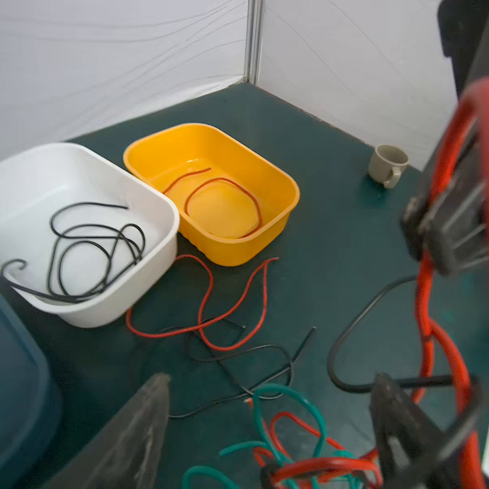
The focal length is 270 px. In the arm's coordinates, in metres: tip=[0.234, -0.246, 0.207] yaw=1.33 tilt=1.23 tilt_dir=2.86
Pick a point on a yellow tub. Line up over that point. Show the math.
Yellow tub: pixel (170, 158)
Where the gripper would land: (234, 466)
Offset right in the picture: about -0.136 m
Offset up in the picture: about 0.381 m
Picture right, in the arm's axes = (cos(yaw), sin(yaw)) = (cos(1.33), sin(1.33)) = (0.238, 0.971)
Picture up, in the arm's axes = (-sin(yaw), cos(yaw)) = (-0.971, 0.238)
Move = offset right * picture right + offset up * picture up = -0.136 * (0.238, 0.971) + 0.381 * (-0.971, 0.238) = (-0.402, -0.041) m
New position = tip + move = (0.234, -0.246) + (-0.402, -0.041) = (-0.168, -0.287) m
Length of the move = sqrt((-0.402)^2 + (-0.041)^2) = 0.404 m
Lined up to begin with (within 0.02 m)? 0.404 >= 0.02, so no
